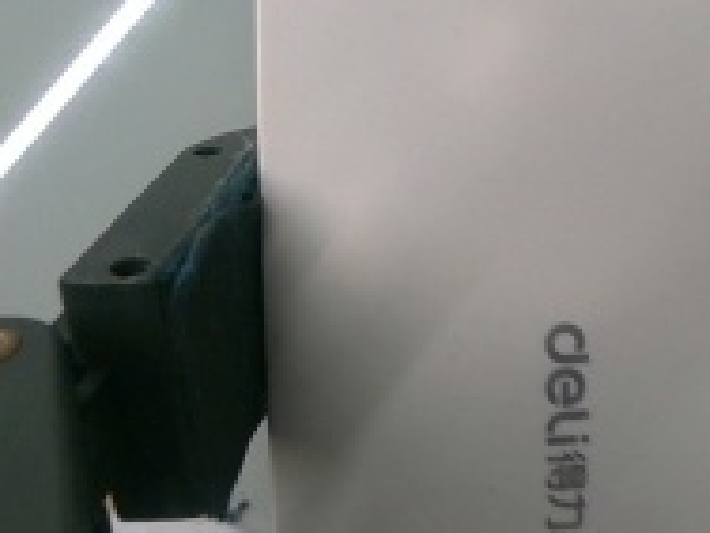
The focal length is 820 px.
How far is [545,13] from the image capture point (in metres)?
0.091

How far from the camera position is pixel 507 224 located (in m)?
0.093

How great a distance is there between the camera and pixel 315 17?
0.094 m

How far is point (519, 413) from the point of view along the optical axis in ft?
0.312

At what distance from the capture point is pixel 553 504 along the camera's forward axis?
9.6cm

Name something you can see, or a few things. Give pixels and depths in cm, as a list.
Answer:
- white eraser (538, 240): 9.3 cm

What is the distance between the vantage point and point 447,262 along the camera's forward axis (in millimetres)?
95

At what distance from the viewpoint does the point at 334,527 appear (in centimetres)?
9.9

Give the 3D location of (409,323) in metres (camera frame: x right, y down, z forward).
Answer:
(0.007, 0.007, 0.096)

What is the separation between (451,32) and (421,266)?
2.7 cm

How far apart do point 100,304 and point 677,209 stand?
6.2cm

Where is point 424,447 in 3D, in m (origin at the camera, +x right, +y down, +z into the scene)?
(0.008, 0.021, 0.097)

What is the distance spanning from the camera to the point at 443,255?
95 mm

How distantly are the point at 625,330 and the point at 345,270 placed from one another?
3.3 centimetres
